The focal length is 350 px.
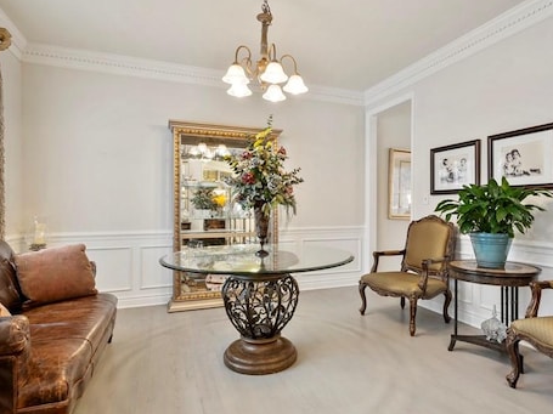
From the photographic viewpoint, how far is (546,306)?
2549 millimetres

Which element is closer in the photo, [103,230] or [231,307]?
[231,307]

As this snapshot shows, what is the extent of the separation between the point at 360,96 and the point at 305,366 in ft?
12.5

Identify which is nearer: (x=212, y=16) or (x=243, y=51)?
(x=212, y=16)

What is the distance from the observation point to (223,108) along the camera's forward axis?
4345mm

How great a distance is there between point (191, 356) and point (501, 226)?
255 cm

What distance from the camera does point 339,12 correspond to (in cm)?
289

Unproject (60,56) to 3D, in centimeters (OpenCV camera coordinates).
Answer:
(-224, -157, 379)

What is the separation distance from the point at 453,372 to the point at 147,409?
196cm

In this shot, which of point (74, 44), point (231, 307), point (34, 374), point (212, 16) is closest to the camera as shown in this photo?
point (34, 374)

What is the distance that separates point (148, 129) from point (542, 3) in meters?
3.92

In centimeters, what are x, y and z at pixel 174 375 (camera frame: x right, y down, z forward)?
(-67, 113, 236)

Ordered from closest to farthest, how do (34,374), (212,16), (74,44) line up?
(34,374) → (212,16) → (74,44)

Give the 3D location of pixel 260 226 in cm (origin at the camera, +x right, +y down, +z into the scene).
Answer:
(-12, 16, 277)

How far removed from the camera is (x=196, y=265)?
2.31m

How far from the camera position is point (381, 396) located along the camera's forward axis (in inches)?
79.7

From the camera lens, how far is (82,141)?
3.90 m

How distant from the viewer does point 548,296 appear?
2.53 metres

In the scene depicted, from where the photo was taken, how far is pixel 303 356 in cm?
262

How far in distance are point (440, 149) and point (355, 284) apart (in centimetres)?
229

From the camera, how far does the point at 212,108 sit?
4.31 metres

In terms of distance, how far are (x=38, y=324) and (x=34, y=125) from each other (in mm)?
2509

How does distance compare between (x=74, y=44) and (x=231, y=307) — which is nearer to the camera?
(x=231, y=307)
